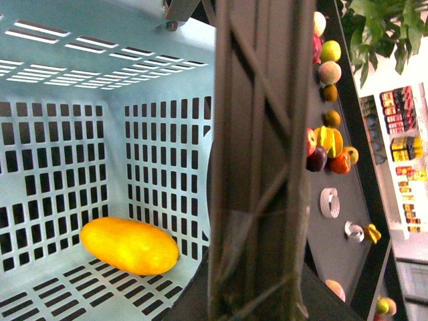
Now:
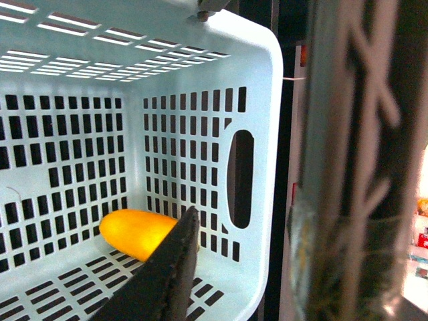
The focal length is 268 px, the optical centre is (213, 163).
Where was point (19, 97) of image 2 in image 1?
out of view
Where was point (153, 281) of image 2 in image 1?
on the gripper
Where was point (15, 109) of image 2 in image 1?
out of view
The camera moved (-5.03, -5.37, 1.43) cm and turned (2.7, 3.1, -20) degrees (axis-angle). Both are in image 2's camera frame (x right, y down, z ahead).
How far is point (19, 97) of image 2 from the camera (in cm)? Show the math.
Match in image 1: out of view, so can't triangulate
Depth ≈ 25.0 cm
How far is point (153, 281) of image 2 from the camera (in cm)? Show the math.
Match in image 1: it moves with the camera, so can't triangulate
Depth ≈ 6.4 cm
